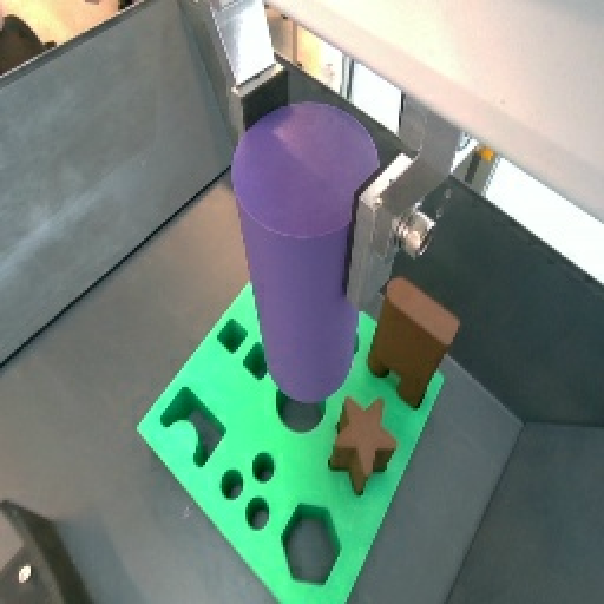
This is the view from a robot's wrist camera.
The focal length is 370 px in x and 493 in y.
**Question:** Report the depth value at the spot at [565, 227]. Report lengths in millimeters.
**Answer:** 505 millimeters.

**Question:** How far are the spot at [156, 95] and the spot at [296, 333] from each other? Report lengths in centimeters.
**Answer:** 50.0 centimeters.

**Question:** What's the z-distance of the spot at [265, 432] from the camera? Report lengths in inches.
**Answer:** 14.5 inches.

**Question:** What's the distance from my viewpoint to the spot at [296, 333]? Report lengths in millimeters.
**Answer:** 149 millimeters.

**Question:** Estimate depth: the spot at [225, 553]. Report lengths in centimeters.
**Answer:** 36.6 centimeters.

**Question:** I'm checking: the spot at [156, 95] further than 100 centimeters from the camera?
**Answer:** No.

